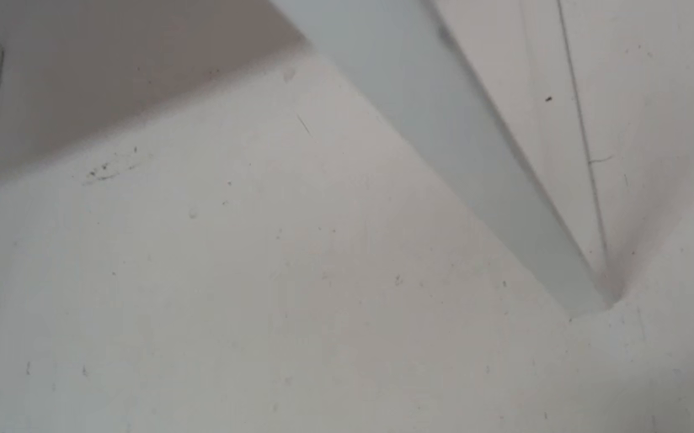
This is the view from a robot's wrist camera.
Where along the depth axis is the table near (x=173, y=381), counting from the camera? (in inches) Round it. Don't use digits. -> Nine inches.
How long would a straight line from the shelf leg near (x=435, y=76) to the table near (x=173, y=381) be? (in inches) Round it. Don't use digits. -> Seven inches.
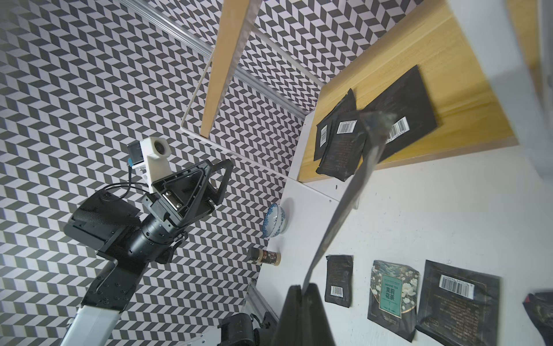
Where along the depth axis is the spot at pixel (x=298, y=293), counting from the camera? (in inches) Round it. Don't use digits. -> Three inches.
How long would a straight line from the blue-white bowl near (x=275, y=222) to the small spice bottle near (x=265, y=257) be? (in inches) Round it. Don't use digits. -> Four inches.
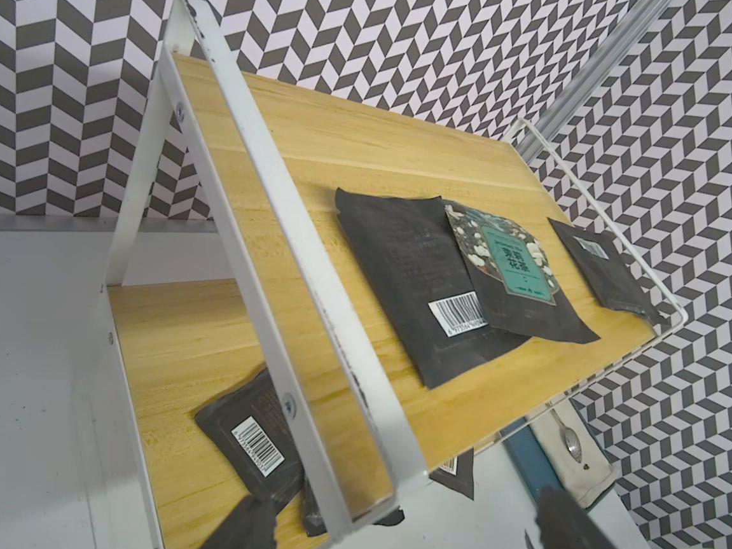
Where along the depth axis is the white frame bar near (x=255, y=220), counting from the camera? (in inches) Round it. Don't use digits. -> Six inches.
How long would a straight line from the white frame bar near (x=255, y=220) to the spot at pixel (x=273, y=337) be? (in inches) Round it. Don't use digits. -> Two inches.
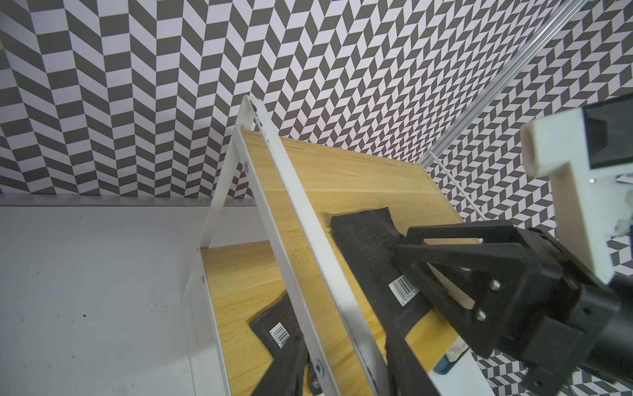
Where along the depth axis is the white side rail near (x=316, y=239), counting from the camera? (in inches) Round it. Don't use digits. -> Five inches.
How long would a straight line from the white side rail near (x=316, y=239) to the spot at pixel (x=450, y=70) be? (in inches) Round it. Don't use digits. -> Twenty-four inches.
